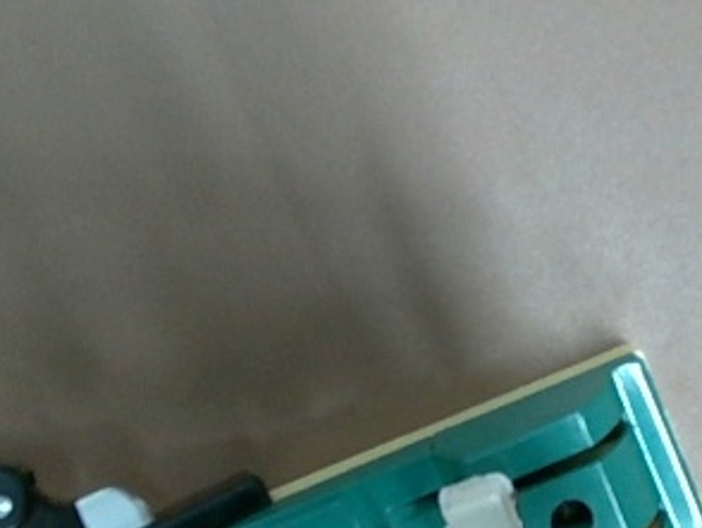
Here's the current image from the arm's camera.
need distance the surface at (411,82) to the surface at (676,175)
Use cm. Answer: 7.1 centimetres
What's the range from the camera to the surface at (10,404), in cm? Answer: 24.6 centimetres
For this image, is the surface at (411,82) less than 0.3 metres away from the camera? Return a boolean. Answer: True
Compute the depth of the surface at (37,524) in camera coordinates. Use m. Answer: 0.206 metres
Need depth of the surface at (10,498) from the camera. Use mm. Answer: 203 millimetres
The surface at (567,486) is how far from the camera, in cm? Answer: 18.4 centimetres
